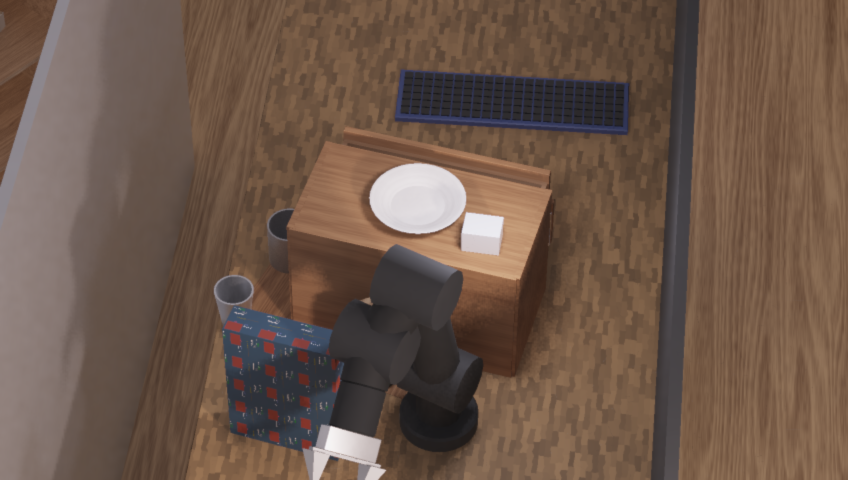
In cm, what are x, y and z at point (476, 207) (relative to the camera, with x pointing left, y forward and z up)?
(-8.8, 413.6, 5.4)

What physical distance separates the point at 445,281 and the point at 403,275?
6.6 centimetres

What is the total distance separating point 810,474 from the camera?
495.7 centimetres

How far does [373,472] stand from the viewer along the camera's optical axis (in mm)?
3829

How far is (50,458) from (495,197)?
88.7cm

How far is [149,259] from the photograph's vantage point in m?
5.052

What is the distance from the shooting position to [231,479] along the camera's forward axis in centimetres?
406.1

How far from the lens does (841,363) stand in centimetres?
515.3

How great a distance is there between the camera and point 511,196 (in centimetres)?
415.4

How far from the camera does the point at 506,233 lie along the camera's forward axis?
409.7 cm

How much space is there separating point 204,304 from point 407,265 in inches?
61.54

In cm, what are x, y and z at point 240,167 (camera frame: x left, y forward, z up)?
(40.9, 552.5, 16.2)

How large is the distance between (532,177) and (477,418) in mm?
429

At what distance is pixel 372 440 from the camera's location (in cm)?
382.7

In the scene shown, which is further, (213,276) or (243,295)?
(213,276)

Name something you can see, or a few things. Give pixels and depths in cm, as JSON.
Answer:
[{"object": "box", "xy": [482, 233], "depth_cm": 403.6}, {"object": "plate", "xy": [417, 198], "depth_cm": 414.4}]

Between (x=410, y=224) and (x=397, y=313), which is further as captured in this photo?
(x=410, y=224)
